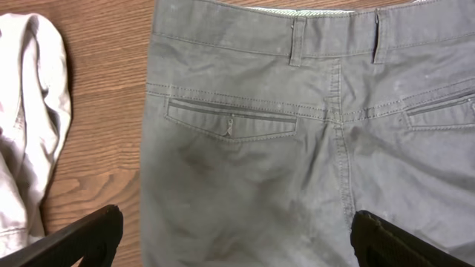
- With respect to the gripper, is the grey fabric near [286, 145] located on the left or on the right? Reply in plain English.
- To reach the grey fabric near [286, 145], the hand has to go right.
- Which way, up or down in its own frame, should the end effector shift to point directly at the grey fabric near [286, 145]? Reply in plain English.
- For pointing at the grey fabric near [286, 145], the required vertical shift in the end effector's frame is down.
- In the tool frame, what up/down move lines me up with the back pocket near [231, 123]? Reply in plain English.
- The TCP, moving up or down in the gripper frame to center on the back pocket near [231, 123], needs to go 2.8 cm down.
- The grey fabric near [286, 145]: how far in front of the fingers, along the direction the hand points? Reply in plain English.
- The grey fabric near [286, 145] lies ahead of the gripper tips, along the gripper axis, by 14.5 cm.
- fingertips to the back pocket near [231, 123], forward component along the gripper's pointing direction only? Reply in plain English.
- In the gripper's forward direction, the gap from the tips to the back pocket near [231, 123] measures 15.9 cm.
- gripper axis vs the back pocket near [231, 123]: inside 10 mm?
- no
